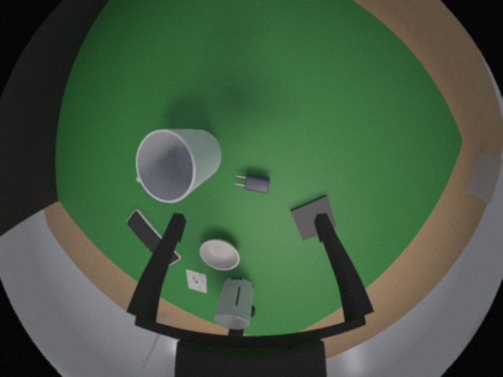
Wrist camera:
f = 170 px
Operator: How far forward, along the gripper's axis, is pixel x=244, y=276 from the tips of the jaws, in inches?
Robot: About 2.1 in
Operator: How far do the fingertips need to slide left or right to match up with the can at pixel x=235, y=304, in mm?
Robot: Left: 31 mm
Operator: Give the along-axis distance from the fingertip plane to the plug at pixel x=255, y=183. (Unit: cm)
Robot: About 11.8 cm
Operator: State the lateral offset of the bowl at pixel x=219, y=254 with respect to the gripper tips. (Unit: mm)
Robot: Left: 66 mm
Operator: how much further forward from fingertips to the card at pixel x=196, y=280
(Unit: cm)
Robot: About 4.6 cm
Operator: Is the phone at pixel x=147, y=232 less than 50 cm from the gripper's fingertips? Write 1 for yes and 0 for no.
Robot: 1
